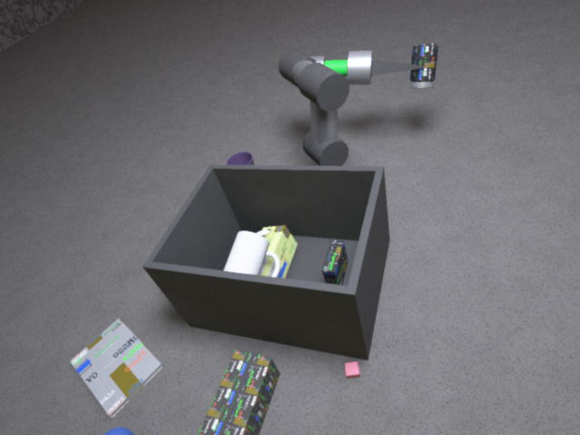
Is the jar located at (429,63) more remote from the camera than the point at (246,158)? Nope.
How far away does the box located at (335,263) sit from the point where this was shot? 82.4 cm.
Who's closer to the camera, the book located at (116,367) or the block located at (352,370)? The block.
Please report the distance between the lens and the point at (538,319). 72.3 cm.
